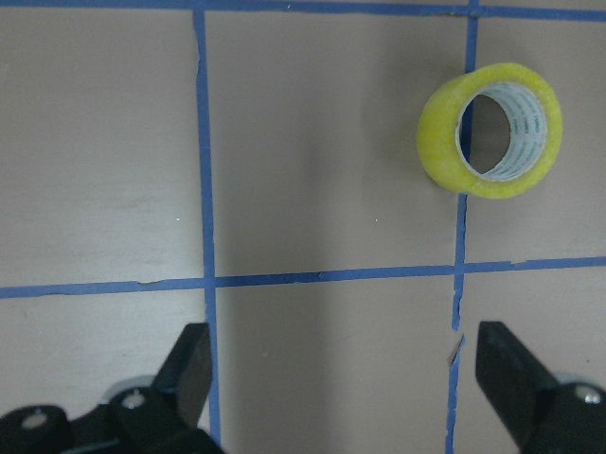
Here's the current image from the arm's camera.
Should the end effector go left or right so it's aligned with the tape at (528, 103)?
right
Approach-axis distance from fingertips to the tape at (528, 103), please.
about 23.1 centimetres
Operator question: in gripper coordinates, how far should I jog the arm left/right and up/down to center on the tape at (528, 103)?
16.2 centimetres to the right, 9.4 centimetres up
